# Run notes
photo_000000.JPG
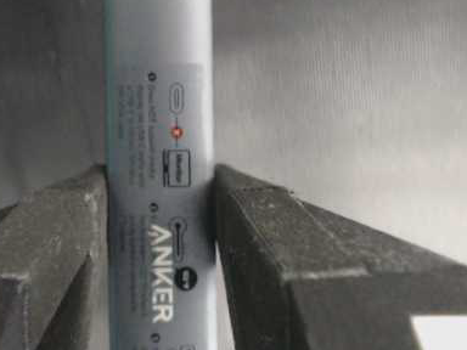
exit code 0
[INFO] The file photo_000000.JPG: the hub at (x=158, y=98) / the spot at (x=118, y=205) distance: 2.2 cm
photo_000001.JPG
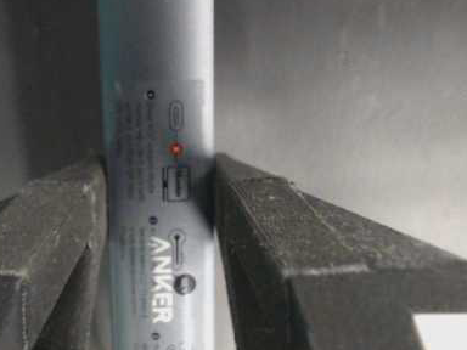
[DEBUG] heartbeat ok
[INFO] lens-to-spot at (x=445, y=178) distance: 18.7 cm
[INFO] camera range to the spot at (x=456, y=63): 18.0 cm
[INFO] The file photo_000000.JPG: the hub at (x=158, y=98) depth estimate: 14.8 cm
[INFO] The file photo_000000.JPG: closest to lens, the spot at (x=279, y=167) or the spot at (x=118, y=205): The spot at (x=118, y=205)
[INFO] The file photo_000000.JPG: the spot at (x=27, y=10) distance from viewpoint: 22.0 cm
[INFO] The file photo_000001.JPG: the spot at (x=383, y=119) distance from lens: 18.2 cm
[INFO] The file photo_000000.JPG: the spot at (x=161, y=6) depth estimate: 14.6 cm
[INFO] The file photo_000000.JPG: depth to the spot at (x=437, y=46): 23.2 cm
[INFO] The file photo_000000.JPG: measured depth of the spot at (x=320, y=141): 23.5 cm
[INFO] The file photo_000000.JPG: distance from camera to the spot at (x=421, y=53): 23.2 cm
